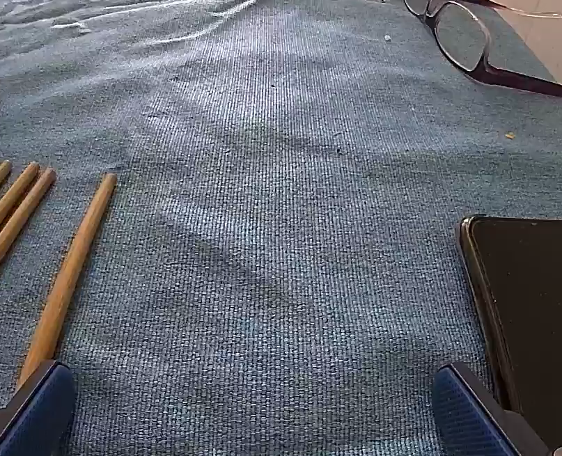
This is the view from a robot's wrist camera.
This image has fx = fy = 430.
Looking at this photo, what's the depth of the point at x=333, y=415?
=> About 4.0 in.
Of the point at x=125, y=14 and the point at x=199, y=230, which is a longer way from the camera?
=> The point at x=125, y=14.
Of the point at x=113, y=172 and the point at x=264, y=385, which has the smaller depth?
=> The point at x=264, y=385.
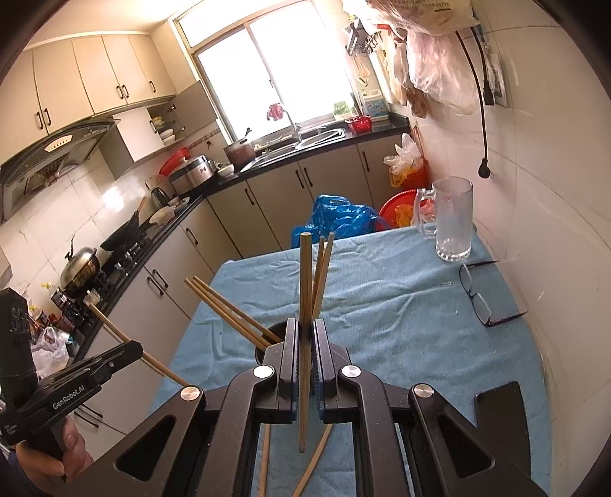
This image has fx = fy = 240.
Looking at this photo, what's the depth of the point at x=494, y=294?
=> About 11.8 in.
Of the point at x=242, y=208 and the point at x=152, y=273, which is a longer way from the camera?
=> The point at x=242, y=208.
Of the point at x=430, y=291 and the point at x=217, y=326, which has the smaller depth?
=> The point at x=430, y=291.
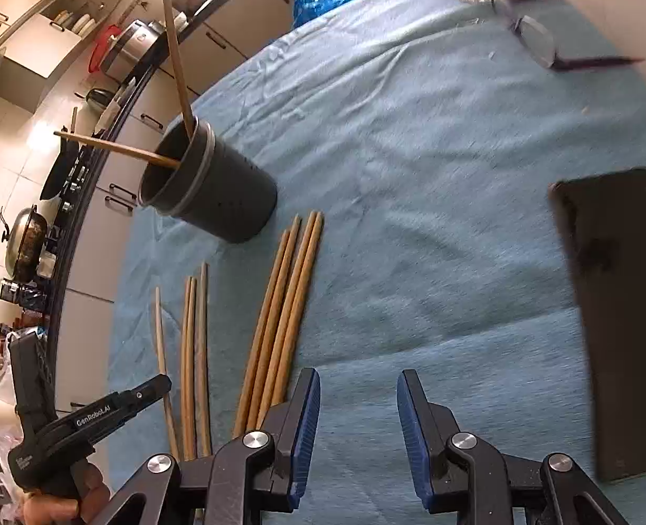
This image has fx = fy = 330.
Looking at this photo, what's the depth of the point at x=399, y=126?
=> About 9.1 in.
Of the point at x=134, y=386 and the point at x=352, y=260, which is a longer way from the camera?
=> The point at x=134, y=386.
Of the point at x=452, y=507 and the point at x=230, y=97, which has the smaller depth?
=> The point at x=452, y=507.
